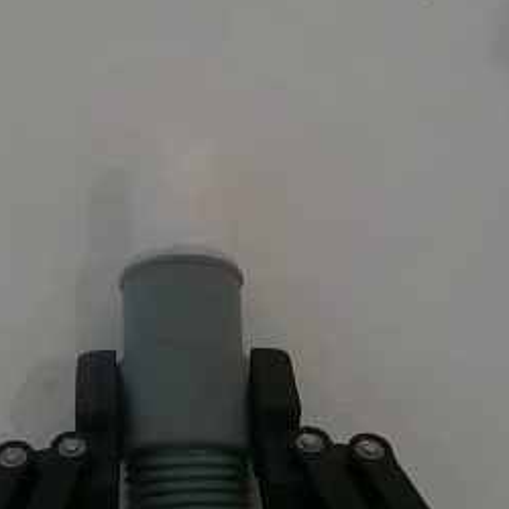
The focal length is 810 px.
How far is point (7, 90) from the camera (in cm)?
23.9
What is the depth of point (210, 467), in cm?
15.8
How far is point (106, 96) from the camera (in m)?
0.235
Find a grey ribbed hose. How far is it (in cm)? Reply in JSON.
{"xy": [186, 365], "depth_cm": 16.5}
